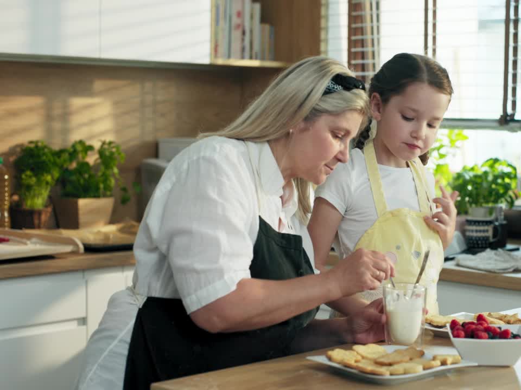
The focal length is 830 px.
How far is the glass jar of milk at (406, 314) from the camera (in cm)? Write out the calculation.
Opposite edges: (403, 283), (403, 345)
Real size ≈ 11.4 cm
Size in the image = 345 − 283 = 62 px
Depth = focal length × real size ÷ size in the image = 830 × 11.4 ÷ 62 = 152.6 cm
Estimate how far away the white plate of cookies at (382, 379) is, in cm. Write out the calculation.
Opposite edges: (318, 363), (476, 363)
Real size ≈ 26.2 cm
Size in the image = 476 − 318 = 158 px
Depth = focal length × real size ÷ size in the image = 830 × 26.2 ÷ 158 = 137.6 cm
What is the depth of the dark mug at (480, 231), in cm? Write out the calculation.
Opposite edges: (463, 232), (502, 232)
Real size ≈ 14.9 cm
Size in the image = 502 − 463 = 39 px
Depth = focal length × real size ÷ size in the image = 830 × 14.9 ÷ 39 = 317.1 cm
